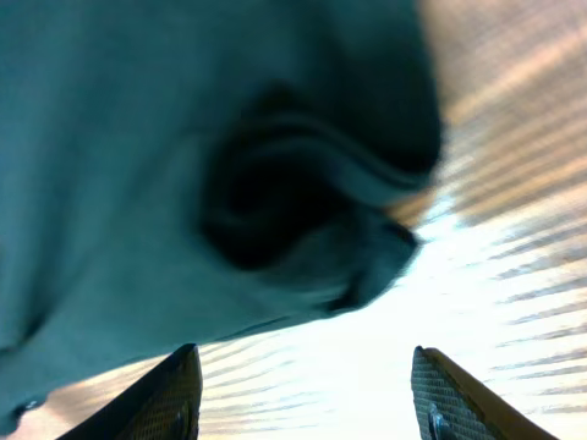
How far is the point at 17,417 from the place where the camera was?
1.236 ft

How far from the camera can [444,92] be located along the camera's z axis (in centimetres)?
9.1

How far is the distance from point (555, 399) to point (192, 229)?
13.3 cm

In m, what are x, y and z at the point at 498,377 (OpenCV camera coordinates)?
(0.069, 0.053, 0.129)

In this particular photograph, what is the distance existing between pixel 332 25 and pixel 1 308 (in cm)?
27.6

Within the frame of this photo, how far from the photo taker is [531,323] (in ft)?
0.368

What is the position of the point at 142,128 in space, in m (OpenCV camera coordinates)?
(-0.052, -0.032, 0.140)

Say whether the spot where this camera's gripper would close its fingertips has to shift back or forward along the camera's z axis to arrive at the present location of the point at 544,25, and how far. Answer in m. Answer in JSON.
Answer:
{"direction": "back", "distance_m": 0.019}

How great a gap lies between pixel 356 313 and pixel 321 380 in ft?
0.170

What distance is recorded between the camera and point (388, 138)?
0.103 metres

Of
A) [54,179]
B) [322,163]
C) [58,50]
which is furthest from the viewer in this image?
[54,179]

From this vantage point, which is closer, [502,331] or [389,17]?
[389,17]

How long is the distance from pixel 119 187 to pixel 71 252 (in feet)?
0.201

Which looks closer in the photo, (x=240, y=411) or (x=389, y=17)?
(x=389, y=17)

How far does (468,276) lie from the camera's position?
4.49 inches

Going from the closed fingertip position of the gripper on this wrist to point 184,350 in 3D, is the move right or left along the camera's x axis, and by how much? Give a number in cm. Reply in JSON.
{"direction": "left", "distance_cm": 2.9}

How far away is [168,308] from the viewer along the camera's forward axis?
17.9 centimetres

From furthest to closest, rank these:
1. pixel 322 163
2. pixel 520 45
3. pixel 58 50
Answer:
pixel 58 50 → pixel 322 163 → pixel 520 45

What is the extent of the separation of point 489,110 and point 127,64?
0.353 feet

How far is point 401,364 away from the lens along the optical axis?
14.8 cm

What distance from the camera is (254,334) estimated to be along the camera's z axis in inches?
6.93

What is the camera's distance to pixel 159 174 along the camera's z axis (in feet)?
0.474

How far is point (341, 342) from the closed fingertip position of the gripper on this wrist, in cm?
6.5

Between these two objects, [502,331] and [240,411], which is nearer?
[502,331]

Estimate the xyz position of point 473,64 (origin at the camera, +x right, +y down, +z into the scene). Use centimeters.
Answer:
(4.0, -3.5, 8.5)

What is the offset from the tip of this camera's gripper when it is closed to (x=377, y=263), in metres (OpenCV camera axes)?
(0.021, -0.021, 0.027)
